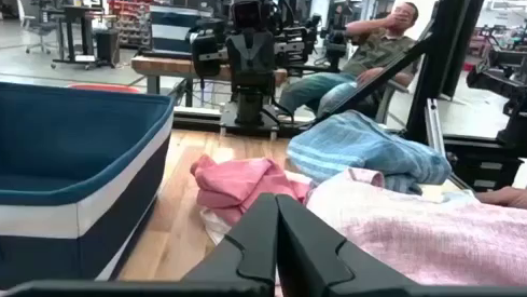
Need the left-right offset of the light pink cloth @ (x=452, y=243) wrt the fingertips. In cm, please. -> right by 16.6 centimetres
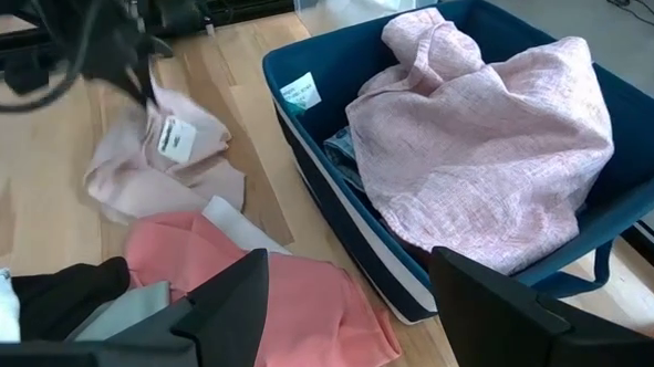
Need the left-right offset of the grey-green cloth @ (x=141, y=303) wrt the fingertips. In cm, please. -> left by 16.5 centimetres
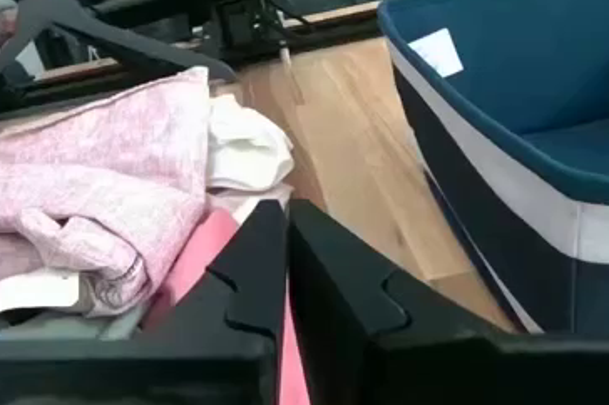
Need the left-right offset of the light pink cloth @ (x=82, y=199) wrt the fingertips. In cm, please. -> left by 10.7 centimetres
